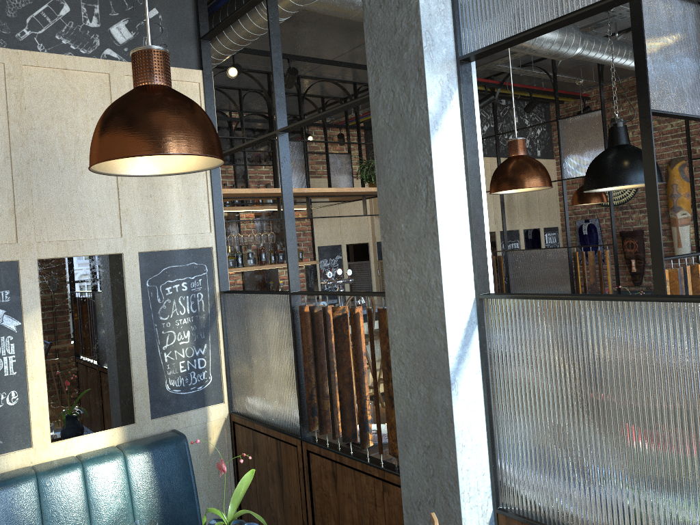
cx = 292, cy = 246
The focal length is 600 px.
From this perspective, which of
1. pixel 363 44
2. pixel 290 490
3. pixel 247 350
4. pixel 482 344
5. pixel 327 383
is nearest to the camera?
pixel 482 344

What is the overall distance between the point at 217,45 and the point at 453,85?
244cm

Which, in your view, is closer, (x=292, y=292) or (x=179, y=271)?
(x=292, y=292)

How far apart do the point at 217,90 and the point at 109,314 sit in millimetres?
4026

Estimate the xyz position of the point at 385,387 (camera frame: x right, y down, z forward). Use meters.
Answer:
(0.32, 0.48, 2.05)

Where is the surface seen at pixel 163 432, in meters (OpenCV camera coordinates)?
(-0.60, 0.85, 2.77)

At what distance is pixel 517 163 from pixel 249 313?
75.5 inches

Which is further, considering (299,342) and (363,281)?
(363,281)

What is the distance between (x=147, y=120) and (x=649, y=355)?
50.5 inches

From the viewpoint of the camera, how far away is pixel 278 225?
7415 millimetres

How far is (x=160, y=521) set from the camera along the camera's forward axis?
2494mm

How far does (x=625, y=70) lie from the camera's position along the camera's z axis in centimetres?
673

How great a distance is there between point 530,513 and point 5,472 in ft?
6.31

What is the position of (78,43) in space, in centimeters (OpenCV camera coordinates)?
(-95, -90, 268)

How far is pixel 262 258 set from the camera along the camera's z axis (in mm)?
7131

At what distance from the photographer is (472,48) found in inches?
65.3

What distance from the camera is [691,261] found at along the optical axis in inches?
260

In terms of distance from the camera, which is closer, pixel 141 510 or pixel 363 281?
pixel 141 510

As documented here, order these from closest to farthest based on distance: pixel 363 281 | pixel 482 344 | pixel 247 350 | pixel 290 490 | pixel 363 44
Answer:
pixel 482 344 < pixel 290 490 < pixel 247 350 < pixel 363 44 < pixel 363 281

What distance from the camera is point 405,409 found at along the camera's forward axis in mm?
1759

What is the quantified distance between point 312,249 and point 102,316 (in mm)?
5163

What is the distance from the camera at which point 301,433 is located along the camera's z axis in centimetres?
245

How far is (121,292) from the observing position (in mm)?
2707
